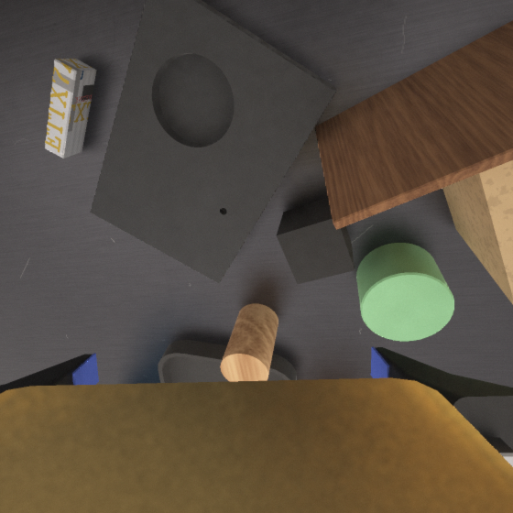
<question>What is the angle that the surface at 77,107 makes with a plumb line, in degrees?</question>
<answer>0</answer>
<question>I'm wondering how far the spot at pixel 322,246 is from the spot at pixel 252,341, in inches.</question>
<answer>3.3</answer>
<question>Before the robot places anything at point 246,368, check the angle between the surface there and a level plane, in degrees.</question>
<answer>0</answer>
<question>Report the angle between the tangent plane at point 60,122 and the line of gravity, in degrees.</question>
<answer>90</answer>
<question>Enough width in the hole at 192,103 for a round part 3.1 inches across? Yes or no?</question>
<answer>No</answer>
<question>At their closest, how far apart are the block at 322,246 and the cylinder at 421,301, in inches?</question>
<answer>0.5</answer>
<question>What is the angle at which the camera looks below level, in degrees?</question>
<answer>58</answer>
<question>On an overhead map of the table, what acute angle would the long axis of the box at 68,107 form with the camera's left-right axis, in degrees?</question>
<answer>63</answer>
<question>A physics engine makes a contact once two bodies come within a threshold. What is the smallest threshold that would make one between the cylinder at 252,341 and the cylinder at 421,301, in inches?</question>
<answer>2.6</answer>
